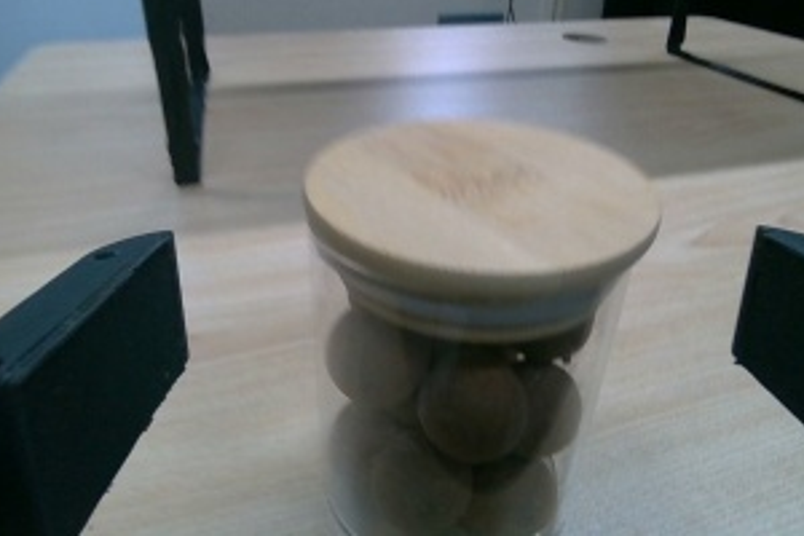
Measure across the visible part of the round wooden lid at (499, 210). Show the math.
Physical size ≈ 6.4 cm
Opposite edges: (306, 210), (657, 210)
Apparent size = 657 - 306 = 351 px
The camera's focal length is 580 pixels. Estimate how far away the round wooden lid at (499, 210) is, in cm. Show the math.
Distance = focal length × physical size / apparent size = 580 × 6.4 / 351 = 10.6 cm
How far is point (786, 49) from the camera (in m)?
0.609
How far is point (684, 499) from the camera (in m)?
0.151
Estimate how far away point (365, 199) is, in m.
0.108
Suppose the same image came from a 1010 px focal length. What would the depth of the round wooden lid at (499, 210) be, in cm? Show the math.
Distance = focal length × physical size / apparent size = 1010 × 6.4 / 351 = 18.4 cm
